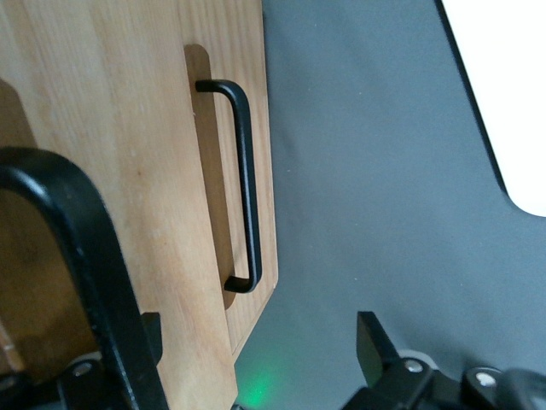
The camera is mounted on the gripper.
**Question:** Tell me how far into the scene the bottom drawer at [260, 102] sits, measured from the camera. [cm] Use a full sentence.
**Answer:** The bottom drawer at [260, 102] sits 32.9 centimeters from the camera.

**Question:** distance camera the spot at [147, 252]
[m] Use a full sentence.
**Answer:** From the viewpoint of this photo, the spot at [147, 252] is 0.161 meters away.

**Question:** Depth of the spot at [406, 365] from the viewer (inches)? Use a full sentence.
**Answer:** The z-distance from the camera to the spot at [406, 365] is 3.7 inches.

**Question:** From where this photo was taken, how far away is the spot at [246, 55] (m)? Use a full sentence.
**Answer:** The spot at [246, 55] sits 0.285 meters from the camera.

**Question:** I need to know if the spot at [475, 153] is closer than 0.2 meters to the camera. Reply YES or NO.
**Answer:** NO.

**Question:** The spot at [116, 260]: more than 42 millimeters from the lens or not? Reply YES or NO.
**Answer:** YES.

